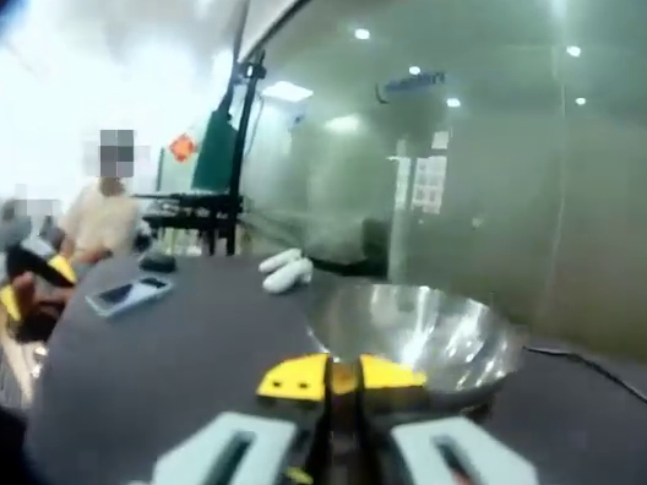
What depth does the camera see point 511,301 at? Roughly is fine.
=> 38cm
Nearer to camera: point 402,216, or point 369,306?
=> Point 369,306
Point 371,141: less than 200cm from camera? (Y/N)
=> Y
